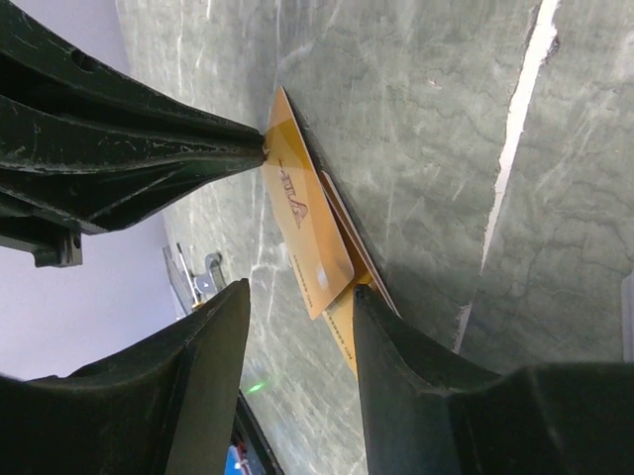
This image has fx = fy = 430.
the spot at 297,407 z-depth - 28.7 cm.
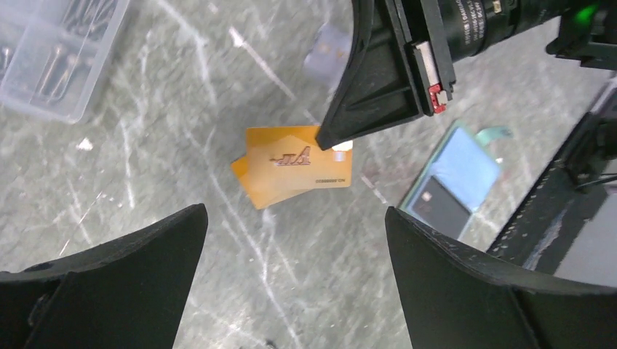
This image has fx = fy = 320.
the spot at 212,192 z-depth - 31.9 cm.
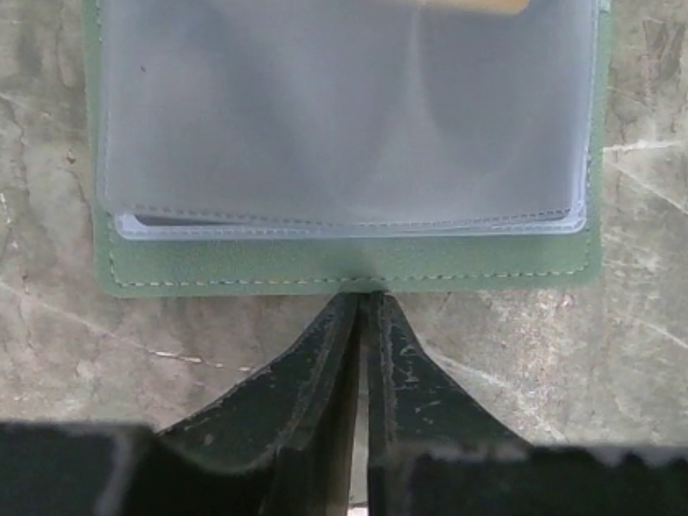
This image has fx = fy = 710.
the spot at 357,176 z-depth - 14.0 cm.
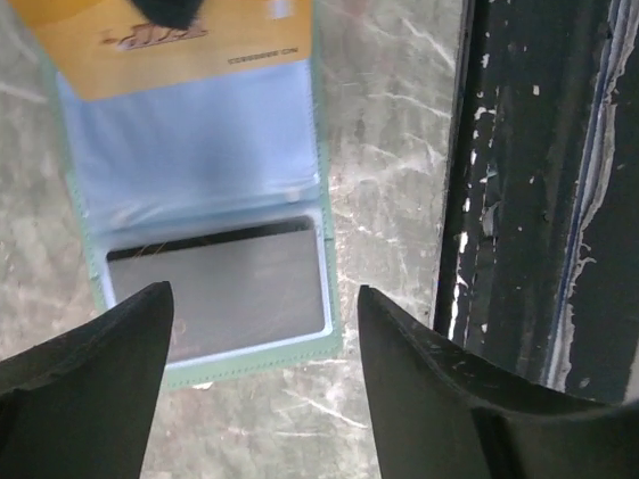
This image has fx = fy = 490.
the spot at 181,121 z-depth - 18.5 cm.
